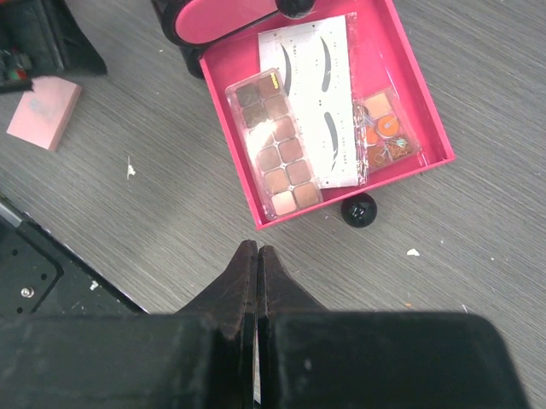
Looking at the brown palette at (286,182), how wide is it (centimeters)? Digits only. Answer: 5.0
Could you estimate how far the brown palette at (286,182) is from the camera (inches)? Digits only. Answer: 13.0
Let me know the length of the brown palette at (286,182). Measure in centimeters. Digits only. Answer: 12.9
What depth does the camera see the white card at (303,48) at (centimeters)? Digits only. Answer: 33.5
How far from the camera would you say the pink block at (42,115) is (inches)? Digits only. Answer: 14.8
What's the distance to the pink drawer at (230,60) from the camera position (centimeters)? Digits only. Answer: 34.8
